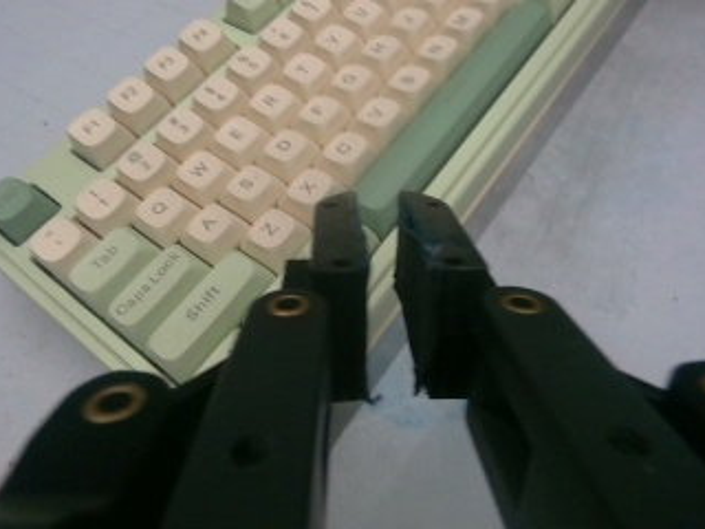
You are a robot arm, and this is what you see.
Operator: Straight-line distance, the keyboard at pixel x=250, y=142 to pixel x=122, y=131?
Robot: 2.0 inches
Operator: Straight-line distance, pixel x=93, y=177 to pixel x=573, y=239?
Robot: 6.8 inches
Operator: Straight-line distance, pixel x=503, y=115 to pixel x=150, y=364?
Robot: 5.6 inches
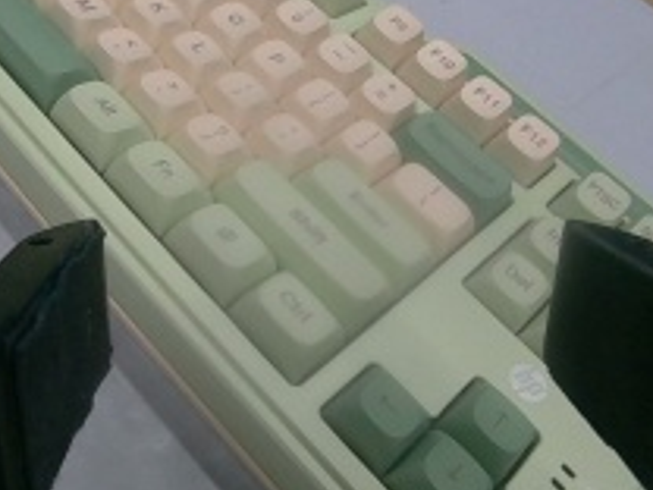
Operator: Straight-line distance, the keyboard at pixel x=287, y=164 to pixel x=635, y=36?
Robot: 11.0 inches
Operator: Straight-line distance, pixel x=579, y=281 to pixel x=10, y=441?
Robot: 3.0 inches
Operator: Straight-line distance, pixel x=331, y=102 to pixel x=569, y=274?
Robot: 4.5 inches
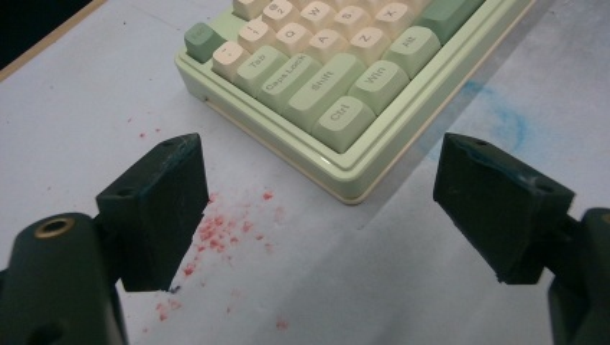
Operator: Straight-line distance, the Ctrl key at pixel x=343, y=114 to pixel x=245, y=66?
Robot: 2.4 inches
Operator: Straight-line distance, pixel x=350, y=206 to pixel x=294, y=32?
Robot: 3.7 inches
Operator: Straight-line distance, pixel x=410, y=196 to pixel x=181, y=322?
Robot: 4.4 inches
